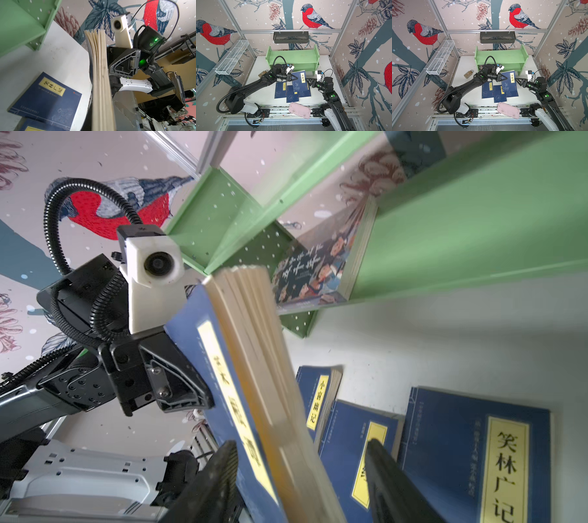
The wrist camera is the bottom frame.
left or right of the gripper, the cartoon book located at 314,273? right
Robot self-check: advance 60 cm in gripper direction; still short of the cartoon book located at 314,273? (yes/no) no
